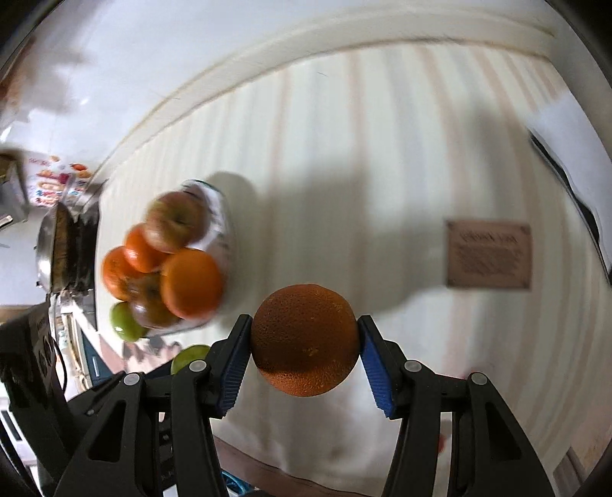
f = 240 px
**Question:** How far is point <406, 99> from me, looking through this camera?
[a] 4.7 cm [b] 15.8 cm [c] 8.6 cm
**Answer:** b

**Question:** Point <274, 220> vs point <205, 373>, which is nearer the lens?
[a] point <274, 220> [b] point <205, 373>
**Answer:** b

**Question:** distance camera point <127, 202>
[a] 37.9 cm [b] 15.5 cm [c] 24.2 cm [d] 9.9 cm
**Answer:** a

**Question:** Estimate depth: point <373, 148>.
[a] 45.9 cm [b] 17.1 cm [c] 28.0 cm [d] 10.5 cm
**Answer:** b

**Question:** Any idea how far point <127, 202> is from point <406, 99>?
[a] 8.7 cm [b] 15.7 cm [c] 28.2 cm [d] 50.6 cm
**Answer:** d

